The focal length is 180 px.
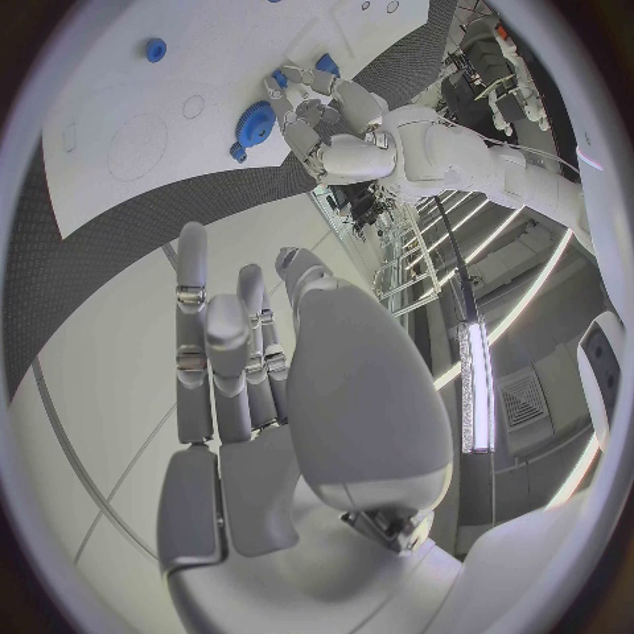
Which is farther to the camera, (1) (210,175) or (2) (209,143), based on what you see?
(1) (210,175)

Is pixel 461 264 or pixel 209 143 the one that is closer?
pixel 209 143

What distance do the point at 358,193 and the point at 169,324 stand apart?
5.636 feet

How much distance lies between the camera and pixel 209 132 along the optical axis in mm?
150

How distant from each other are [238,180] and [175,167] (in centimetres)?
15.4

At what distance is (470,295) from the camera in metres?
0.505

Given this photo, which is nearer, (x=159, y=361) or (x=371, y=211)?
(x=159, y=361)

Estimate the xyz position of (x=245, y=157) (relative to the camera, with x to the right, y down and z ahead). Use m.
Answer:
(-0.100, -0.189, 0.215)

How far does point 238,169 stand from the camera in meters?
0.260

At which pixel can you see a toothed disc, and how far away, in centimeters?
(252, 126), 17.7 centimeters

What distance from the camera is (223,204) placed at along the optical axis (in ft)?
1.047

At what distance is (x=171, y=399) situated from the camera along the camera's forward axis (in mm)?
797

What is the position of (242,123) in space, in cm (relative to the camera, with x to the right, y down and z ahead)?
(-9.0, -20.1, 16.9)

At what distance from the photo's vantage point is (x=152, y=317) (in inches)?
29.48

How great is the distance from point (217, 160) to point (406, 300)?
9.032 feet

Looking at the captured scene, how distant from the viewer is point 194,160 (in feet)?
0.553

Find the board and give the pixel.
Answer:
[119, 147]

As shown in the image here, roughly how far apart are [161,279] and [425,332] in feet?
9.169

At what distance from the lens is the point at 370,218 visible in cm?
168.4
